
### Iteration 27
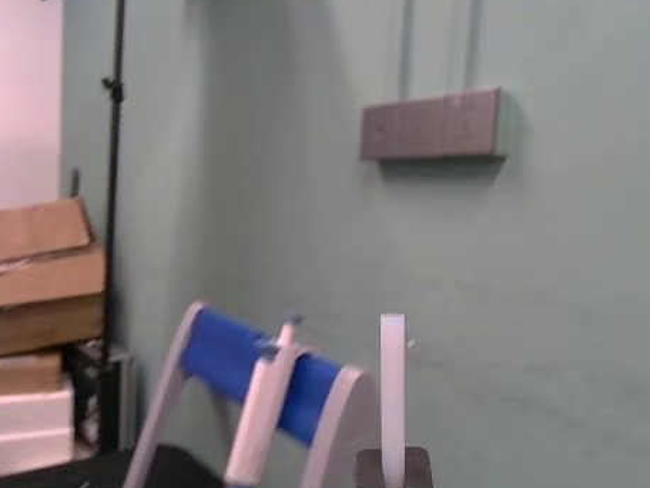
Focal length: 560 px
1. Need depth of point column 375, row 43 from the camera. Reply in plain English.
Point column 375, row 43 sits 96.7 centimeters from the camera.
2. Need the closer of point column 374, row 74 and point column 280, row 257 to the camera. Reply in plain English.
Point column 374, row 74 and point column 280, row 257 differ in depth, and the closer of them is point column 374, row 74.
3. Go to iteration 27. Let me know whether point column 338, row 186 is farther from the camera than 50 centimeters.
yes
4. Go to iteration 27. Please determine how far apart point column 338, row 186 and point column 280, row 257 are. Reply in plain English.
The estimated distance from point column 280, row 257 to point column 338, row 186 is 22.4 centimeters.

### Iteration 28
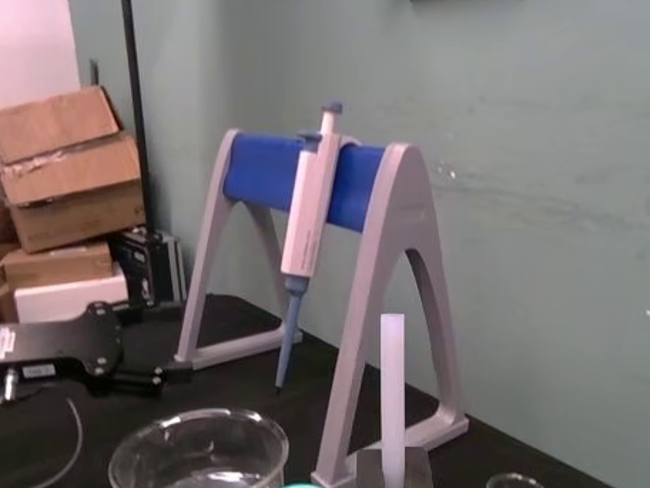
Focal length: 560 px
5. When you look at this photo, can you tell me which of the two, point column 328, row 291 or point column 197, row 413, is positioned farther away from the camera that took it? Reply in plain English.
Between point column 328, row 291 and point column 197, row 413, the more distant from the lens is point column 328, row 291.
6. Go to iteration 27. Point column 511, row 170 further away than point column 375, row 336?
no
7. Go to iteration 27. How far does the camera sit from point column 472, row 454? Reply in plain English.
The image puts point column 472, row 454 at a depth of 77.8 centimeters.
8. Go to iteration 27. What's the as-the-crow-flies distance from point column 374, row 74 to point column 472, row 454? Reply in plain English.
Between point column 374, row 74 and point column 472, row 454, the distance is 63.1 centimeters.
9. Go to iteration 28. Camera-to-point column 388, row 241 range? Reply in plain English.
Point column 388, row 241 lies at roughly 42.2 centimeters from the camera.
